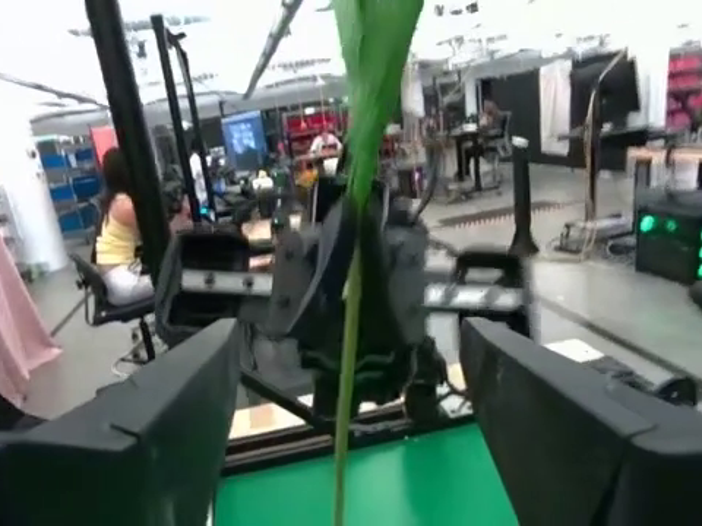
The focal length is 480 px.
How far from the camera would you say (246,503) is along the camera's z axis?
26.92 inches

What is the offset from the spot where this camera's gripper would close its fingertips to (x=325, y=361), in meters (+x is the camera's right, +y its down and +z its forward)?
(-0.014, 0.033, 0.134)

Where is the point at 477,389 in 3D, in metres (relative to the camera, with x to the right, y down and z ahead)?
(0.026, 0.027, 0.103)

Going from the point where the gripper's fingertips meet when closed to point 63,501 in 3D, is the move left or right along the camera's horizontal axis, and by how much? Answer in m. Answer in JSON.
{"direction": "left", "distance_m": 0.025}

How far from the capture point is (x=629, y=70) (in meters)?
3.740

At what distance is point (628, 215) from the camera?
4398 millimetres

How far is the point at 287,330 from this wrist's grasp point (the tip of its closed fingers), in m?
0.119

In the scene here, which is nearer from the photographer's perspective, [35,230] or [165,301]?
[165,301]

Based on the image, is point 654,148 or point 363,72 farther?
point 654,148

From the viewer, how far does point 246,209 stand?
279.3cm

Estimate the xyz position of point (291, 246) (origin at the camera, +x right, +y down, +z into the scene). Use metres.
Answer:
(-0.031, -0.009, 0.243)

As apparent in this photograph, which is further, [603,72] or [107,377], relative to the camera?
[603,72]

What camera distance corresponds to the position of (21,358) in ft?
9.425

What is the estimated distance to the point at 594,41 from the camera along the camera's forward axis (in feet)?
16.298

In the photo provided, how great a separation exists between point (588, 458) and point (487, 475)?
709 mm

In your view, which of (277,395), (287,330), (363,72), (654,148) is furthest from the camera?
(654,148)

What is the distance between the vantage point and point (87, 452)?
4.9 cm

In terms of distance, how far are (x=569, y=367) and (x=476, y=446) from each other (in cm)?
74.8

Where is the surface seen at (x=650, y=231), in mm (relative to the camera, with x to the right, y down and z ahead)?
(2061, -220, 3467)

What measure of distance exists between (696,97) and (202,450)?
432.7cm

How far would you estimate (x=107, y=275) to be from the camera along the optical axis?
7.689 feet

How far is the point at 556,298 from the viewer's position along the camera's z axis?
331.3cm

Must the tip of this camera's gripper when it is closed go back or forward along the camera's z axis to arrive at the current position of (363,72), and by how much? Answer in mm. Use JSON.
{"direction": "forward", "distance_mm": 43}

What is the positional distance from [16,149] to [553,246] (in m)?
5.081

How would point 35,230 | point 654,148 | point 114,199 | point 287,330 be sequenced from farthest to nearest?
1. point 35,230
2. point 654,148
3. point 114,199
4. point 287,330

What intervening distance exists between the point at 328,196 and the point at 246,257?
0.060m

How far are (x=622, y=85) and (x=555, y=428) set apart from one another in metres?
4.416
